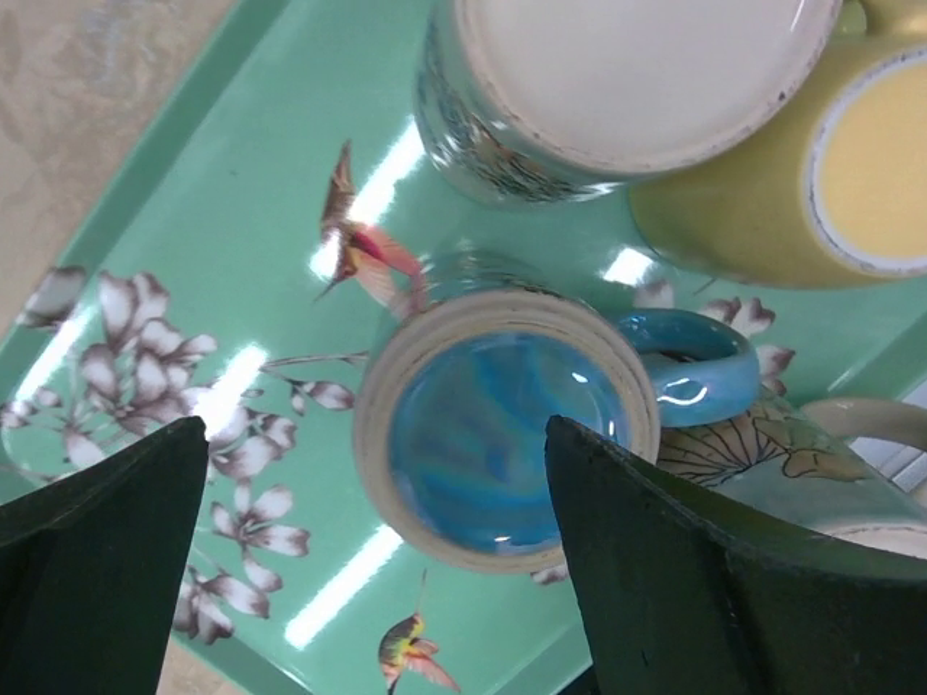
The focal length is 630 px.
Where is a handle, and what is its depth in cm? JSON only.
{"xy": [719, 368], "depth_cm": 18.3}
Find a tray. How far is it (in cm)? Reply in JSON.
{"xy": [170, 310], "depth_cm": 28.5}
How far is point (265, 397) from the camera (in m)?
0.292
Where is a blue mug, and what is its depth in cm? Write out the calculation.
Pixel: (506, 358)
Endpoints: (507, 571), (584, 304)
Size in pixels = sqrt((584 - 507)^2 + (571 - 304)^2) = 278 px
Physical size: about 7.7 cm
Depth = focal length * physical size / size in pixels = 630 * 7.7 / 278 = 17.4 cm
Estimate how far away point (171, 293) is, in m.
0.283
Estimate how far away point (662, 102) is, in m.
0.121
